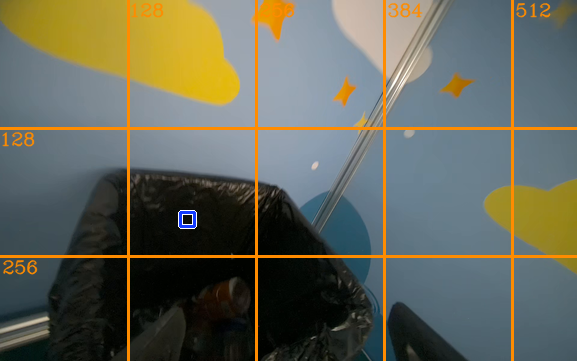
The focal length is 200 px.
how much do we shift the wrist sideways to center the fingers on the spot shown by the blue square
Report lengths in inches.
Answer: Left by 6.4 inches.
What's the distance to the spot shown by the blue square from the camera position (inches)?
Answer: 13.5 inches.
